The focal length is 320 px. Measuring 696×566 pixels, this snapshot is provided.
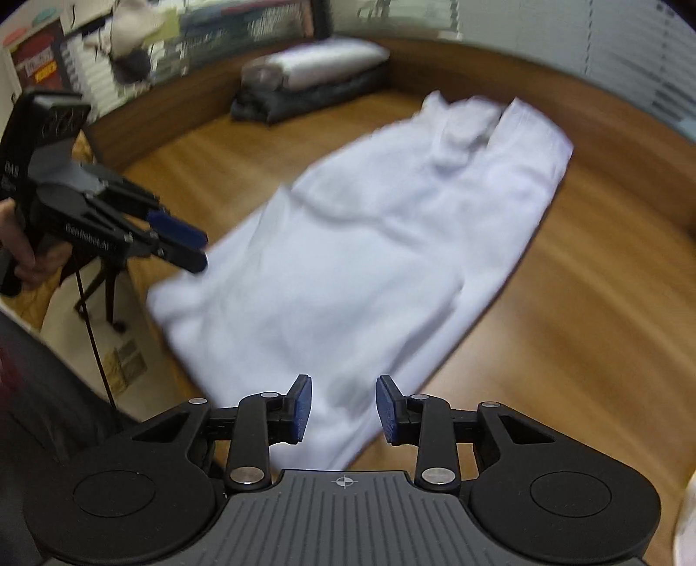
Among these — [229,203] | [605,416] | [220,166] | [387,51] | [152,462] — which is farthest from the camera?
[387,51]

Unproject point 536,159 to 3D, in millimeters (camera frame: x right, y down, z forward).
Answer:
(221, -171, 315)

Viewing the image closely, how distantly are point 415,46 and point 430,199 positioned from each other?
1.443 feet

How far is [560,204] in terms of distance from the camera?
32.0 centimetres

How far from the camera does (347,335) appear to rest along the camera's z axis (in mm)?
214

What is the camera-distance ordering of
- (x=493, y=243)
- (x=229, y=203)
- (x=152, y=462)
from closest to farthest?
(x=152, y=462), (x=493, y=243), (x=229, y=203)

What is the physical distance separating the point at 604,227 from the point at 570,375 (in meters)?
0.22

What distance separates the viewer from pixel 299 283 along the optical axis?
241 millimetres

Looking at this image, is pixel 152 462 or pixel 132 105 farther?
pixel 132 105

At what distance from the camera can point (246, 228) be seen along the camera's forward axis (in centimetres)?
31.2

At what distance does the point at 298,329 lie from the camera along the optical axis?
216mm

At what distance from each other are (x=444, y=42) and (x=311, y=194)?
1.416 feet

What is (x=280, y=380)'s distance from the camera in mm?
194

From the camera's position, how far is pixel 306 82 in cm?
49.8

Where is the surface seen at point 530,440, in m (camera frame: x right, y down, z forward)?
(0.046, 0.035, 0.069)

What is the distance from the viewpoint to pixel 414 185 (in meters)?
0.30

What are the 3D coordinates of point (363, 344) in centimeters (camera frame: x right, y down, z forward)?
(0.8, 2.6, 21.0)

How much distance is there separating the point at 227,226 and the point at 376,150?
191 millimetres

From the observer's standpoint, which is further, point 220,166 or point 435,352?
point 220,166

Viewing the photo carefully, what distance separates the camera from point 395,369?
20.2 cm

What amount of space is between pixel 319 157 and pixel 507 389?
369mm

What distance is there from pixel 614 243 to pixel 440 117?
0.29m
